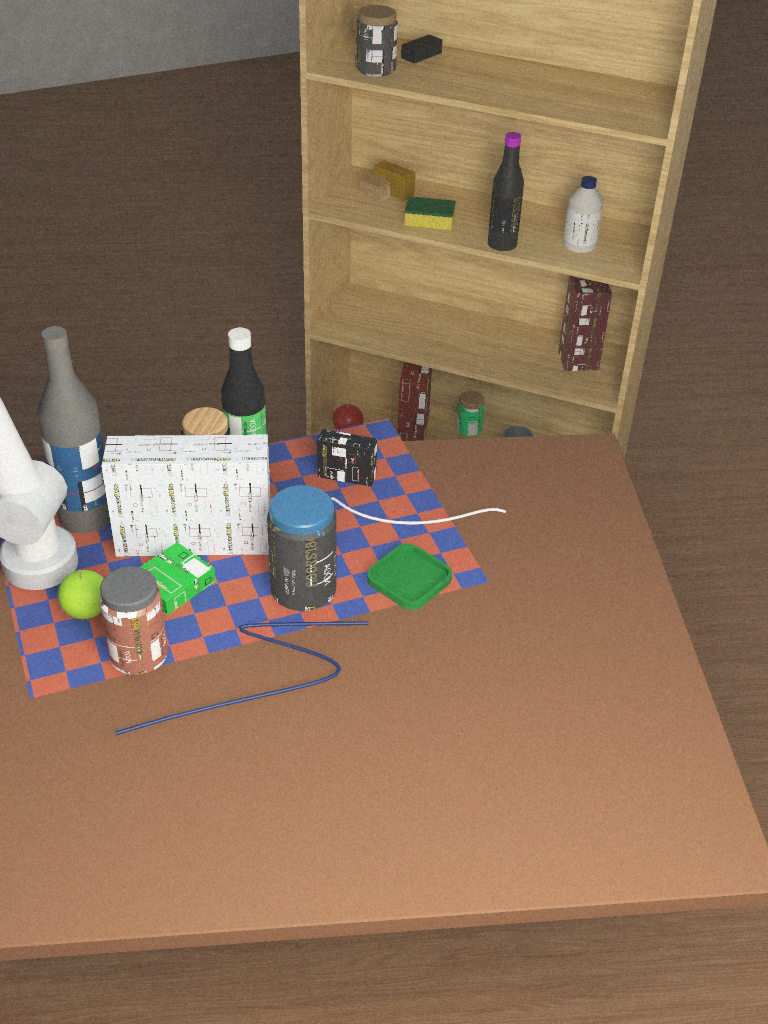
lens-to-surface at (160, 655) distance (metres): 1.5
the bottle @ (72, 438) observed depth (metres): 1.6
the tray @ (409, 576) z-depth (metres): 1.7
